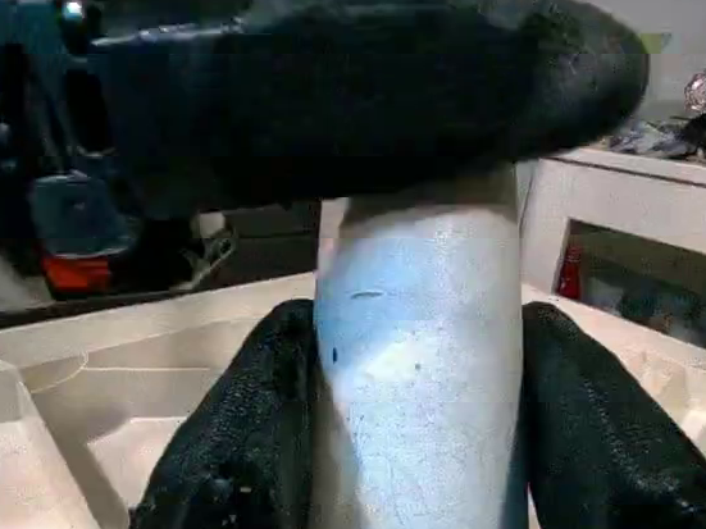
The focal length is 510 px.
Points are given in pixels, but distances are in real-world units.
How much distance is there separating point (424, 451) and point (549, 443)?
0.068 ft

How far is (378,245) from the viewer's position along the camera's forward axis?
0.291 feet

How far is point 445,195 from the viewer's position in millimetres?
88

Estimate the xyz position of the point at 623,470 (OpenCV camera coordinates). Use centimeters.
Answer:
(3.5, 2.6, 6.2)

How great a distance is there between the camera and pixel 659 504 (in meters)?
0.057

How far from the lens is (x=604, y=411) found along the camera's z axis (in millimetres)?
69

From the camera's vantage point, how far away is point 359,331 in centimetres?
8.7

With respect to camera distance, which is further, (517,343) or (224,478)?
(517,343)

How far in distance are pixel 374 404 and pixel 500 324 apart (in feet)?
0.083

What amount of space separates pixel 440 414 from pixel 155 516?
0.043 metres

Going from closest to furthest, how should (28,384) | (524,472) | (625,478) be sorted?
(625,478), (524,472), (28,384)

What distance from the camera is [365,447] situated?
8.1 centimetres

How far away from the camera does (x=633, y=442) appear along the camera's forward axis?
0.064 metres

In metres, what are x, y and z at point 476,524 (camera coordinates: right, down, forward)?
(0.019, 0.041, 0.077)

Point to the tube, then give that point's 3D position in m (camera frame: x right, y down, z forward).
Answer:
(413, 395), at (0.010, 0.021, 0.081)

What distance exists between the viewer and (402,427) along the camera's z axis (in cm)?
8.0

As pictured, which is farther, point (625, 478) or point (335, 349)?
point (335, 349)
